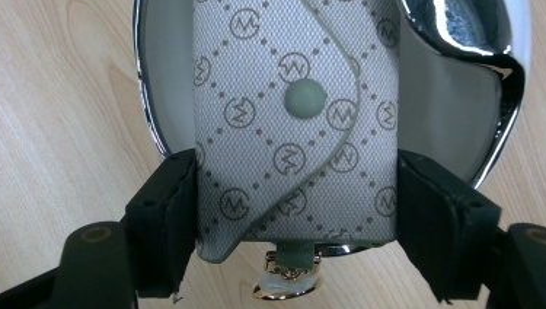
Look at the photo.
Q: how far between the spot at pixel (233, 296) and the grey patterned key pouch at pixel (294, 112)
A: 16.2 centimeters
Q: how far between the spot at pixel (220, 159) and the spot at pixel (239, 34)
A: 3.3 centimeters
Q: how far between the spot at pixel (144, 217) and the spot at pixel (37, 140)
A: 16.6 centimeters
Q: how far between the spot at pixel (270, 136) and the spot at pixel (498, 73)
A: 6.3 centimeters
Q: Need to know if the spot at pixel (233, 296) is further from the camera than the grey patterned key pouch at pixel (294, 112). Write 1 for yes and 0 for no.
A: 1
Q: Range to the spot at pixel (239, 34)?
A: 8.2 centimeters
